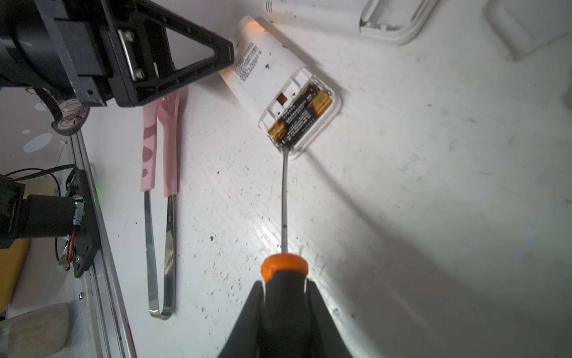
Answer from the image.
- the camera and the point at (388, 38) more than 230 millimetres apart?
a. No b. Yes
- a
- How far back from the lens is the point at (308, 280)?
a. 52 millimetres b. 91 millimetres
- b
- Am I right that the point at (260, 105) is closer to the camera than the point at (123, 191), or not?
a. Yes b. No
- a
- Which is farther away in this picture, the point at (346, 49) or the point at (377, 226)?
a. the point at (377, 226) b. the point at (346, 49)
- b
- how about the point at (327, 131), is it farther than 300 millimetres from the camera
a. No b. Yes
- a
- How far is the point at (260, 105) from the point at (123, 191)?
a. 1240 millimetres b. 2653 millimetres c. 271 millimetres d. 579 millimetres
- c
